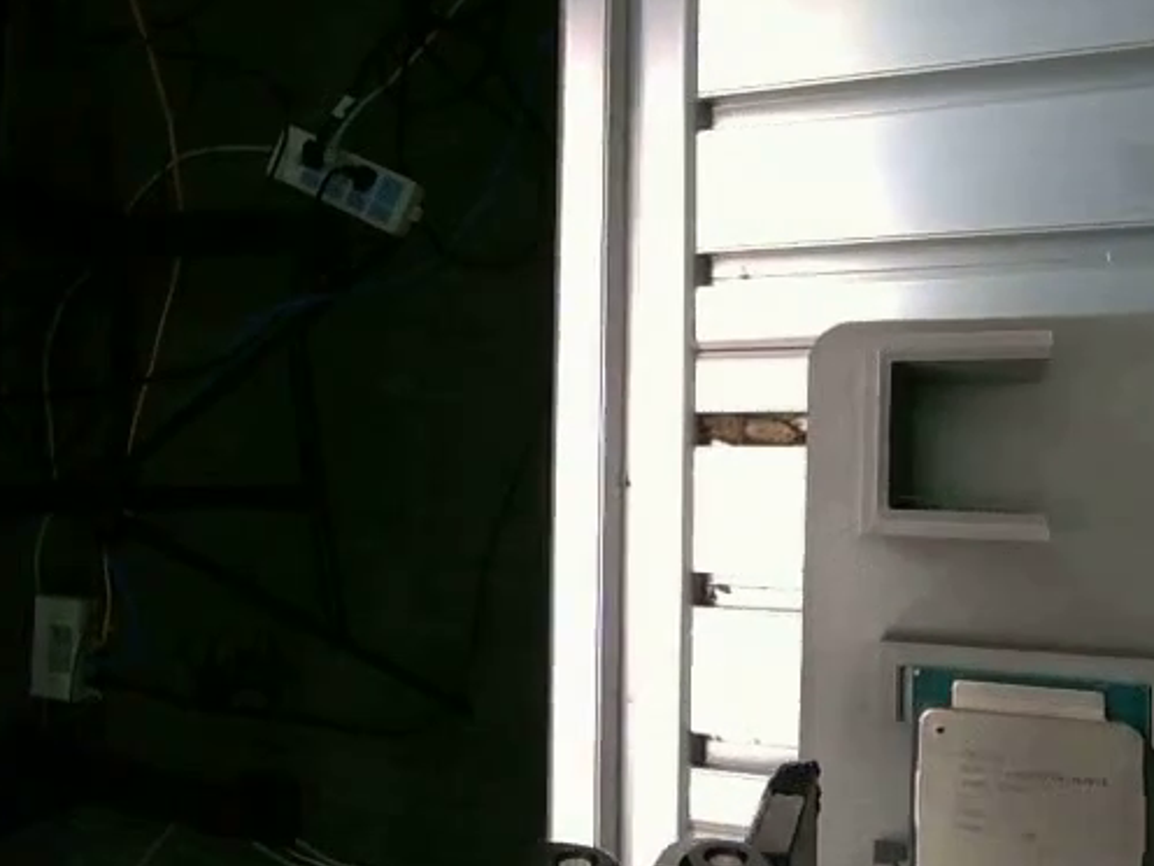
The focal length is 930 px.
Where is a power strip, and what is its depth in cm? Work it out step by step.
Location: (361, 187)
Edge pixels: (335, 208), (360, 156)
Apparent size = √((360 - 335)² + (208 - 156)²) = 58 px
Actual size ≈ 7.3 cm
Depth = focal length · actual size / apparent size = 930 · 7.3 / 58 = 117.1 cm
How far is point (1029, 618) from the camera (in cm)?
19.0
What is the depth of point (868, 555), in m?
0.202
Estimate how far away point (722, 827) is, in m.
0.219
